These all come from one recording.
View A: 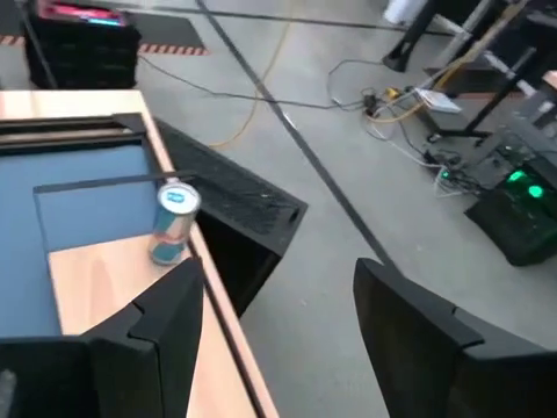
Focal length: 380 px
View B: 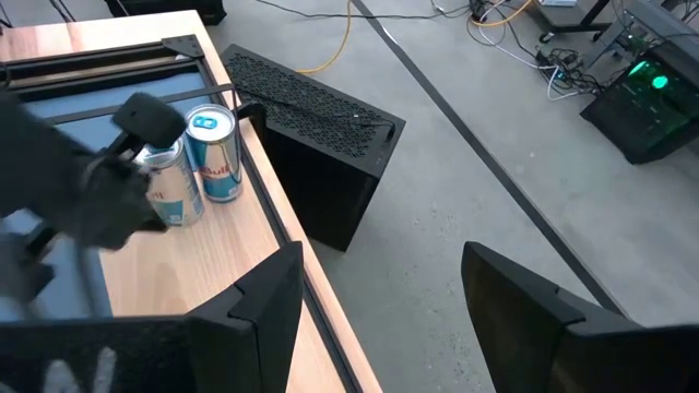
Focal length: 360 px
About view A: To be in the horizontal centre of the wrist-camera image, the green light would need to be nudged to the left.
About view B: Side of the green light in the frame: right.
